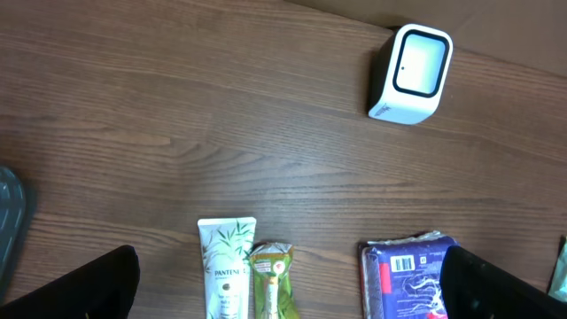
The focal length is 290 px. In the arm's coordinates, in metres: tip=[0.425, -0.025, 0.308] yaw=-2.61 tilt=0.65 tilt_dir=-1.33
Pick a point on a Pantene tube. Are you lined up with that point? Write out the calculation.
Pantene tube: pixel (227, 233)
Spot straight below the gripper: (236, 220)
Gap right in the image ≈ -0.013 m
Gap up in the image ≈ -0.016 m
Image right, in the arm's axes = (cos(yaw), sin(yaw)) = (cos(-2.61), sin(-2.61)) = (-0.862, -0.507)
Image up, in the arm's axes = (-sin(yaw), cos(yaw)) = (0.507, -0.862)
Move = gap right × image right + gap up × image up = -0.013 × (-0.862, -0.507) + (-0.016) × (0.507, -0.862) = (0.003, 0.020) m
Goal = tip + move = (0.425, -0.025) + (0.003, 0.020) = (0.428, -0.005) m
Distance to move = √(0.003² + 0.020²) = 0.02022 m
Lined up (within 0.02 m)? 0.02022 ≥ 0.02, so no
